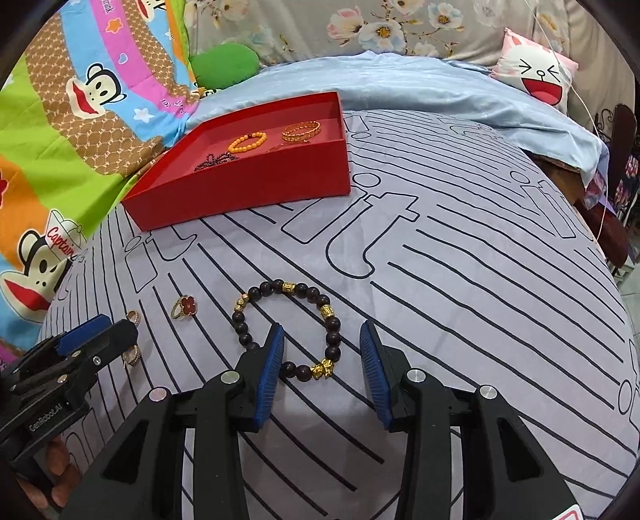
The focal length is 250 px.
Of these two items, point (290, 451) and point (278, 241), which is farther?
point (278, 241)

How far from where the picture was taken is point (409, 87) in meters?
0.385

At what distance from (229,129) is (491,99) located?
0.541 meters

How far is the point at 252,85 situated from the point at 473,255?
0.837 m

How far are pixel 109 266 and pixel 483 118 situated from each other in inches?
26.99

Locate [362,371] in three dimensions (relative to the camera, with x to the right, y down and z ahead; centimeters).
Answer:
(2.0, 5.0, 11.3)

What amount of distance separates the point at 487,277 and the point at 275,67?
1.278 metres

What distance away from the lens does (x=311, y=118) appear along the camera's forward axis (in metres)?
0.346

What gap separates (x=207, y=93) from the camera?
775 mm

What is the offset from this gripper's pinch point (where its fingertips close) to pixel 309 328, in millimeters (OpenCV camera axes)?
(-8, -4, 4)

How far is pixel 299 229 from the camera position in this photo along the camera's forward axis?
18.4 cm

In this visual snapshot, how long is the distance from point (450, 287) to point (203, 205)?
0.211 meters

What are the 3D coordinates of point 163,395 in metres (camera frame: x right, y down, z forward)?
(-0.053, 0.042, 0.063)

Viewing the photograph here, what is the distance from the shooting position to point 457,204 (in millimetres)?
175

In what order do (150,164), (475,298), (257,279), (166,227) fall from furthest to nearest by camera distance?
(150,164) → (166,227) → (257,279) → (475,298)

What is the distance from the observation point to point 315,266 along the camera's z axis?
0.159 m

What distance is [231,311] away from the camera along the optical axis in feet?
0.487

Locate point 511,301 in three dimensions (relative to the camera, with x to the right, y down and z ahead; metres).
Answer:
(0.115, 0.019, 0.117)

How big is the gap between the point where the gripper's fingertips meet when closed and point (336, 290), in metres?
0.030

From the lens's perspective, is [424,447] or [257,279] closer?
[424,447]

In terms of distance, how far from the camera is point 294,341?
0.130 meters

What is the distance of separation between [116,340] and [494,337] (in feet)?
0.715

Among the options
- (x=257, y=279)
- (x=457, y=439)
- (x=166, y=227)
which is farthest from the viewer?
(x=166, y=227)

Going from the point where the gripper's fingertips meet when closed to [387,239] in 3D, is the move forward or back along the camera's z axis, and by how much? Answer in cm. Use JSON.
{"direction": "forward", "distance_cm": 3.5}

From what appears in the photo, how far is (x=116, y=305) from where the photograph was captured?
17.0cm

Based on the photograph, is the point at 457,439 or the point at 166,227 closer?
the point at 457,439

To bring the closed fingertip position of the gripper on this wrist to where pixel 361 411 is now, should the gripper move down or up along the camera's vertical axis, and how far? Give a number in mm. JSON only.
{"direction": "down", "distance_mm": 30}
